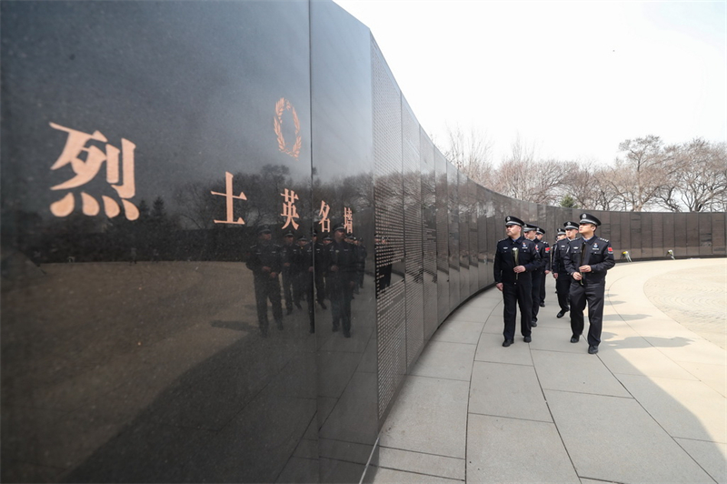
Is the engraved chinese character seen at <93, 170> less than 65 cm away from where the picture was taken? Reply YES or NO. NO
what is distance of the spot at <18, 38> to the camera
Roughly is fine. 145 cm
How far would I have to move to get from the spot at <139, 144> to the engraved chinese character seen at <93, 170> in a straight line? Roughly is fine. 20 cm
